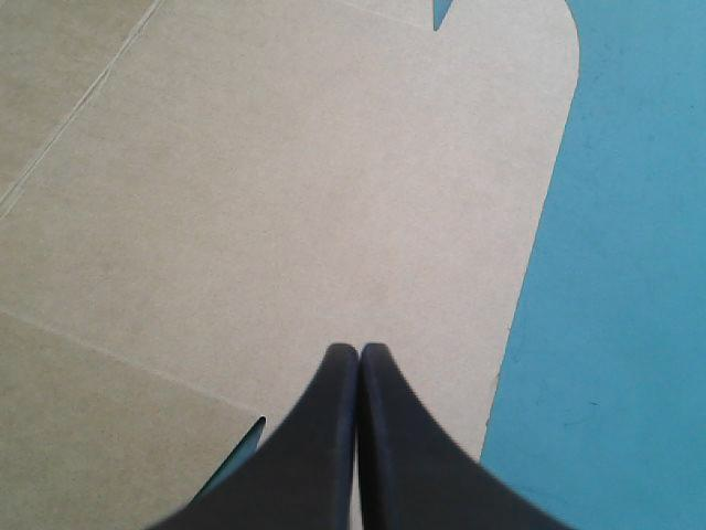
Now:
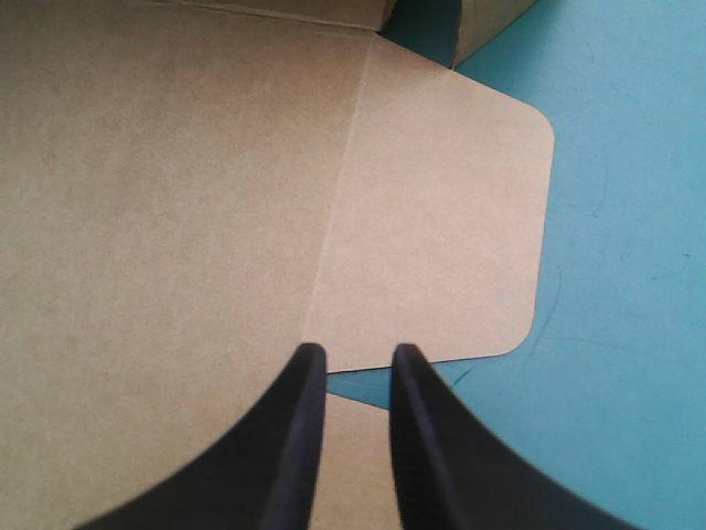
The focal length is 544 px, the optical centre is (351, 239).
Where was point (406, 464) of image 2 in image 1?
on the gripper
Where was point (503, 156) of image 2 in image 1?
[434, 300]
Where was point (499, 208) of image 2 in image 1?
[428, 348]
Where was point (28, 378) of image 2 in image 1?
out of view
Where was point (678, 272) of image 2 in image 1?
[585, 418]
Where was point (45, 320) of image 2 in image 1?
out of view
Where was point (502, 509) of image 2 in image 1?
on the gripper
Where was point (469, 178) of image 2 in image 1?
[403, 318]
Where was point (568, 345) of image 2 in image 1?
hidden
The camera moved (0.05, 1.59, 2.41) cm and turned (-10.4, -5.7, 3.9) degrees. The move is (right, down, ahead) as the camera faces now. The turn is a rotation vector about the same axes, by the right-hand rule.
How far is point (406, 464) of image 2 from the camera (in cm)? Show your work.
Match in image 1: it moves with the camera, so can't triangulate
Depth by eye ≈ 9.6 cm
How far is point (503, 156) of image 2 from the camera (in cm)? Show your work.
Match in image 1: (434, 300)
Lens distortion: small
Corrected for the turn = (434, 300) rotated by (10.4, 5.7, -3.9) degrees = (491, 193)
Parallax in y = 193 − 156 = 37 px
Pixels from centre = 193 − 239 = -46 px
Depth = (focal length × move down − pixels from centre × move ahead) ÷ parallax = (544 × 1.59 − (-46) × 2.41) ÷ 37 = (864.96 − (-110.86)) ÷ 37 = 975.82 ÷ 37 = 26.4 cm
